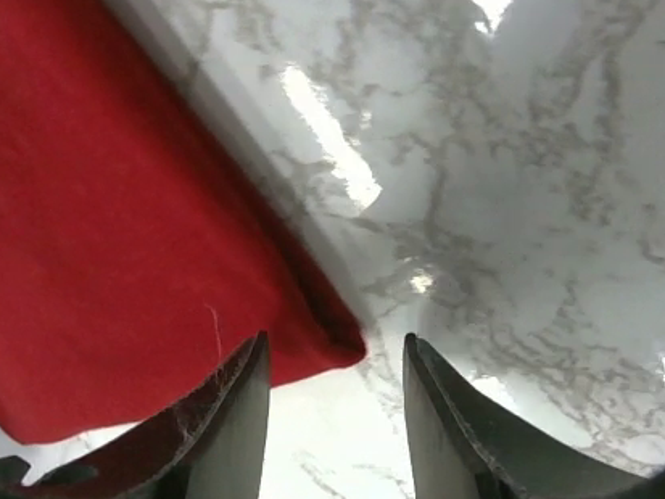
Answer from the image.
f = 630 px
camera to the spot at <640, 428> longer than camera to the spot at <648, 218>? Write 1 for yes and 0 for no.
1

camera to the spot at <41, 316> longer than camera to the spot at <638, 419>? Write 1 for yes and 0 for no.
1

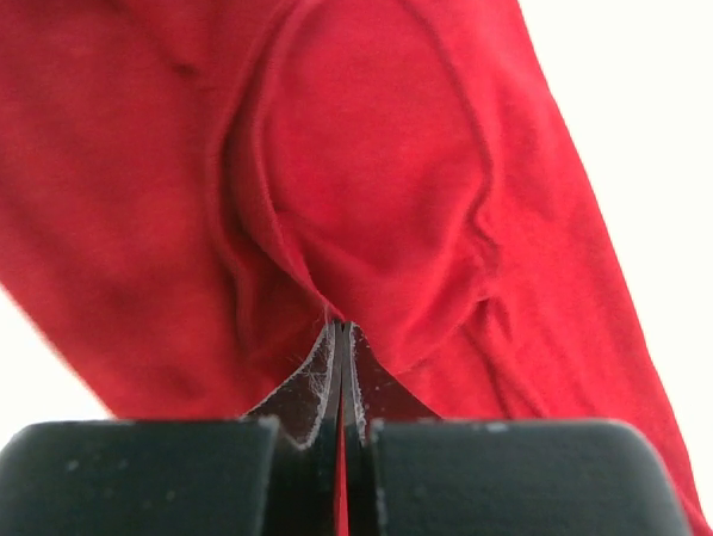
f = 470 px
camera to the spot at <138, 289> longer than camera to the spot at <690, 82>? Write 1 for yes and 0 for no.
0

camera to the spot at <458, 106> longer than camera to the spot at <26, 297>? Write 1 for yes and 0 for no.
1

